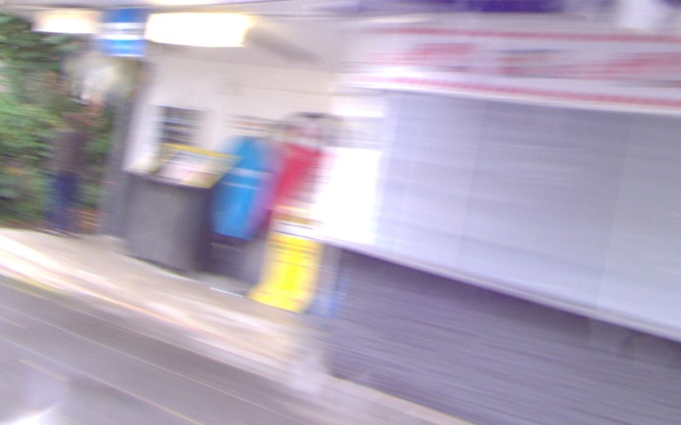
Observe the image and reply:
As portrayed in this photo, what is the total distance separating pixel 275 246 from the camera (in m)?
8.23

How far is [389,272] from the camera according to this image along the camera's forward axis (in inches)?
193

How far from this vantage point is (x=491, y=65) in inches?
178

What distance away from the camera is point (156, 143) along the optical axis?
9888 millimetres

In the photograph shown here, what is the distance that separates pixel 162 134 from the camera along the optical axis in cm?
989

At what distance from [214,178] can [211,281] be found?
1.23m

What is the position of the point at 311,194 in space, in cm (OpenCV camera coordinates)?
(-34, -21, 797)

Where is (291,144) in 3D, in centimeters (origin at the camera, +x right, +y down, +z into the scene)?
(-56, -79, 788)

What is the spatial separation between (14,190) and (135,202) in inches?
150

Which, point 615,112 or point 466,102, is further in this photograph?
point 466,102

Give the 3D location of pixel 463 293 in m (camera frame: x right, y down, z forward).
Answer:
(0.87, 0.55, 4.50)

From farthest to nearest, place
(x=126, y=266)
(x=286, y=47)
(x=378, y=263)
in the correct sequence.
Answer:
1. (x=126, y=266)
2. (x=286, y=47)
3. (x=378, y=263)

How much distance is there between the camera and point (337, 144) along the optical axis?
7.73 meters

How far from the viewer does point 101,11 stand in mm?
7653

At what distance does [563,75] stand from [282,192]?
14.2 feet

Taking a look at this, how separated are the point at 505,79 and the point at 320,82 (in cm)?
391

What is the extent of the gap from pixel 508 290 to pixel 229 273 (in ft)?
17.2

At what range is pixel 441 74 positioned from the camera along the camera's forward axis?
189 inches

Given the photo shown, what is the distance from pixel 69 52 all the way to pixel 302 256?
8.76m

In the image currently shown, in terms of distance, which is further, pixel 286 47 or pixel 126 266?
pixel 126 266

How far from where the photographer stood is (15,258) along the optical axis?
828cm

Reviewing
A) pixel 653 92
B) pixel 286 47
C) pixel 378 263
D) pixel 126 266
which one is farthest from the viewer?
pixel 126 266

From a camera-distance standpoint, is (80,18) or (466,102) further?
(80,18)
